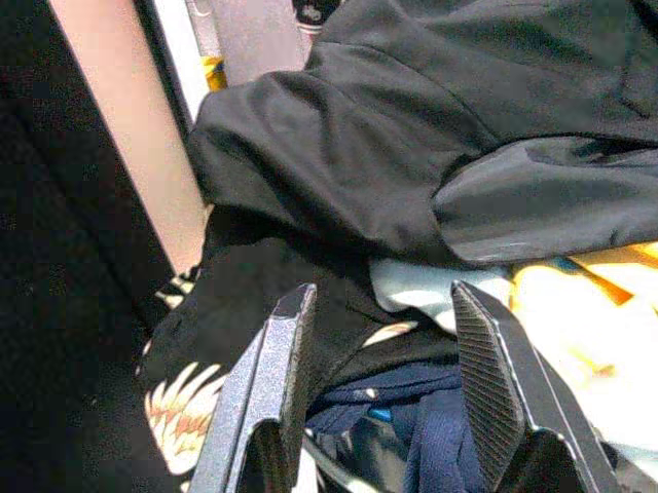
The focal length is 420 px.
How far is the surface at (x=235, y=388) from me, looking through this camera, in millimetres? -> Looks like 73mm.
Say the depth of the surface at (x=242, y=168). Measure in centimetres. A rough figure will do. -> About 22cm.
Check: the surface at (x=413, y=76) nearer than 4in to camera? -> no
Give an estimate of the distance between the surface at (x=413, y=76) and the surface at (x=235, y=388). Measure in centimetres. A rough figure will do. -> Looks like 21cm.
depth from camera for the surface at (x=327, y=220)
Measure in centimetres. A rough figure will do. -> Roughly 21cm.
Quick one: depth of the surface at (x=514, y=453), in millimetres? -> It's roughly 68mm from the lens.
